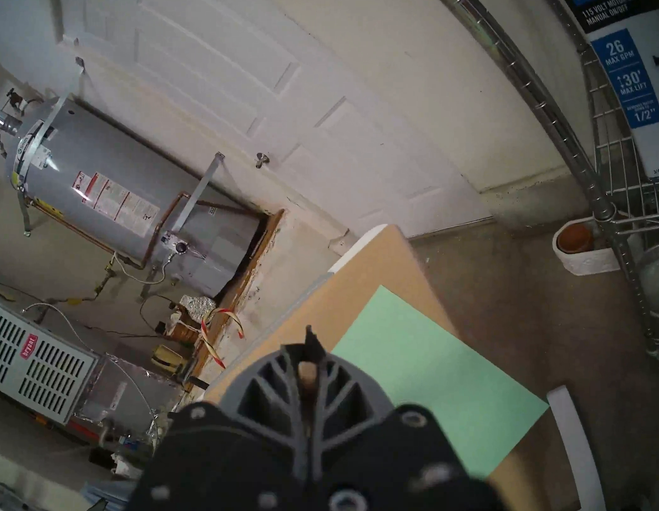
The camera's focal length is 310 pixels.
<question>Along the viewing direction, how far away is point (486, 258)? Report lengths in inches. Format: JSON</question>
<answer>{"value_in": 48.7}</answer>
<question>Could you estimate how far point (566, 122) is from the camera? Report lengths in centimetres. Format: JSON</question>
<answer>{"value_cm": 29.0}</answer>
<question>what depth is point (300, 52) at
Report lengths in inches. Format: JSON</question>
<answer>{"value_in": 36.8}</answer>
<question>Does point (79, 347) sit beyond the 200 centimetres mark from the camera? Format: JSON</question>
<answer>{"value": false}</answer>
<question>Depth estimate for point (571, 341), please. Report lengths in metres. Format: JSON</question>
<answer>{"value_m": 0.815}</answer>
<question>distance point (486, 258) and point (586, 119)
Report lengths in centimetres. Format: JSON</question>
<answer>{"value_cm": 64.7}</answer>
